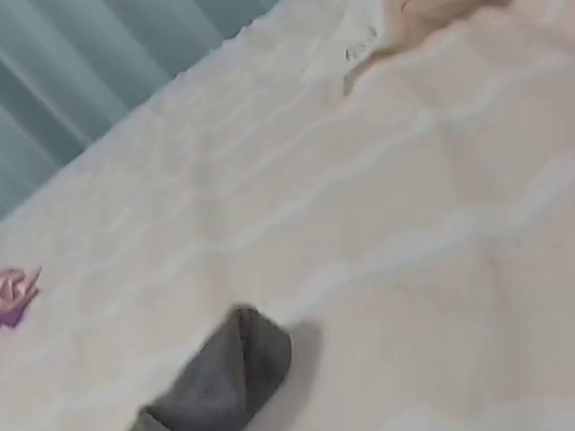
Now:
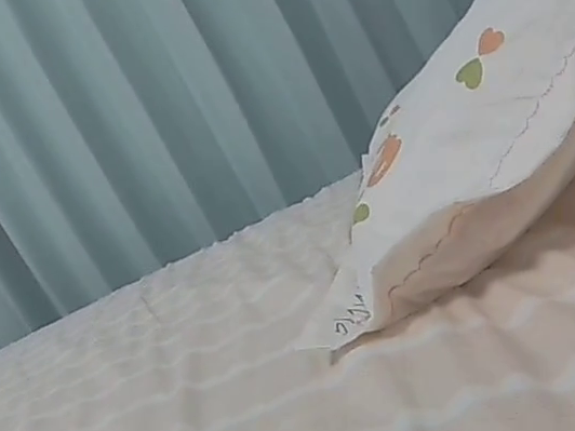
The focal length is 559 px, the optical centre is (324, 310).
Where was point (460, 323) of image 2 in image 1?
[485, 26]
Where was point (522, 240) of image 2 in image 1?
out of view
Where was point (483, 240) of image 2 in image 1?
out of view
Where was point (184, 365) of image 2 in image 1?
[195, 145]
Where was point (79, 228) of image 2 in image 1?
[86, 61]
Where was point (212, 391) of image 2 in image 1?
[223, 156]
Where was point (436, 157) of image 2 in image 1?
out of view
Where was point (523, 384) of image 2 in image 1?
[563, 60]
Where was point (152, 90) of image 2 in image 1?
out of view
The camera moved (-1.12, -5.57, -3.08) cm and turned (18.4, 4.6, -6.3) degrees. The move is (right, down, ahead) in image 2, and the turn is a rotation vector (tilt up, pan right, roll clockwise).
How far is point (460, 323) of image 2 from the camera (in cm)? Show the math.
In image 1: (485, 26)
Lens distortion: too large to triangulate
Estimated depth: about 33.8 cm
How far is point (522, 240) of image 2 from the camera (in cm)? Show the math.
In image 1: out of view, so can't triangulate
Estimated depth: about 38.8 cm
